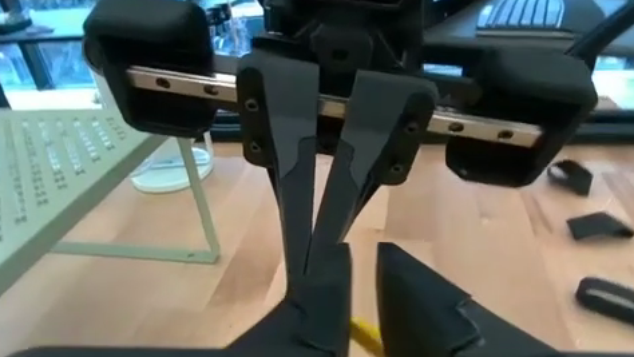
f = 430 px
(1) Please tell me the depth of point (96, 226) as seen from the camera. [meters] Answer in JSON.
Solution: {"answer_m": 0.48}
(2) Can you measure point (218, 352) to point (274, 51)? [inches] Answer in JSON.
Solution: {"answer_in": 6}
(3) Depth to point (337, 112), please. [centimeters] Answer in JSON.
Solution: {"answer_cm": 17}
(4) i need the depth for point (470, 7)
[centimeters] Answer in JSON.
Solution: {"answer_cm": 91}
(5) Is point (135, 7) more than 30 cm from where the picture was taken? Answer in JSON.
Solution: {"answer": false}
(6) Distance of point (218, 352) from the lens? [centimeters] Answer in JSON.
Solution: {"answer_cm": 4}
